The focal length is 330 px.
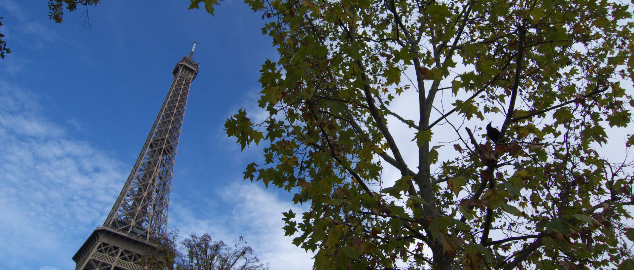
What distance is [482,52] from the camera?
4.30 meters

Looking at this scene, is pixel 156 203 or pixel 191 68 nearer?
pixel 156 203

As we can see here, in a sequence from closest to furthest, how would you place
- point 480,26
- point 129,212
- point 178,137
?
point 480,26
point 129,212
point 178,137

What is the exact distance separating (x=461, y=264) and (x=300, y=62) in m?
4.30

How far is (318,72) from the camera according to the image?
13.5 ft

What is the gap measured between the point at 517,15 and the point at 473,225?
12.2ft

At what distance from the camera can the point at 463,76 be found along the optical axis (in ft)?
11.1

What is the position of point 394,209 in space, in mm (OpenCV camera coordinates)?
(752, 716, 3219)

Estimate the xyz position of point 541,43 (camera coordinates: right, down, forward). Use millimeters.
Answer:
(2401, -984, 3564)

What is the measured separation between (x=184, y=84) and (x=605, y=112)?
58075 millimetres

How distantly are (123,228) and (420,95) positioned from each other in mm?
42109

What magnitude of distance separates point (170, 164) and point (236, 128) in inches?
1934

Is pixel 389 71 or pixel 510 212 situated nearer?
pixel 510 212

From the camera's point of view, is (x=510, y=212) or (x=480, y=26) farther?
(x=480, y=26)

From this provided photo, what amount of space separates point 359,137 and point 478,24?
10.6ft

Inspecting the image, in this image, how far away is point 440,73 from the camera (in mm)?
3482

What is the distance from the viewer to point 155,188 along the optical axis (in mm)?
45062

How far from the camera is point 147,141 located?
47.3 metres

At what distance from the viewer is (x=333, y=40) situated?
780 centimetres

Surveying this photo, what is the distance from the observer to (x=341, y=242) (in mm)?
3820

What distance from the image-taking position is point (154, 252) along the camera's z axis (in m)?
23.8

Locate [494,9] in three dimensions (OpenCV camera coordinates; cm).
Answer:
(235, -166, 440)

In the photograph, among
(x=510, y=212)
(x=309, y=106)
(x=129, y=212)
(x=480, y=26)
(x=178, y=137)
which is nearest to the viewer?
(x=510, y=212)
